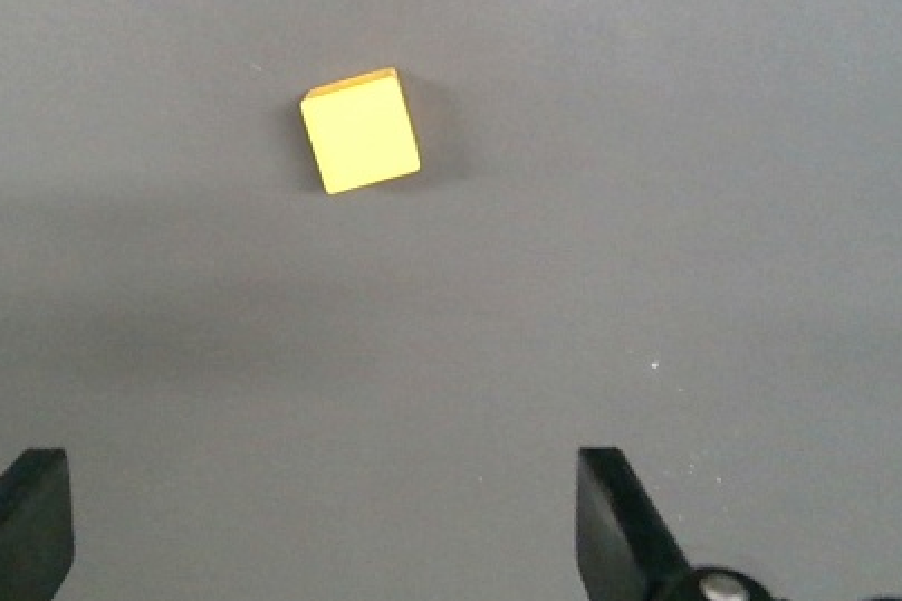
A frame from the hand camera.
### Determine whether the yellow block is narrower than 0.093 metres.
yes

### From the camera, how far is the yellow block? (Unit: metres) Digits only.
0.434

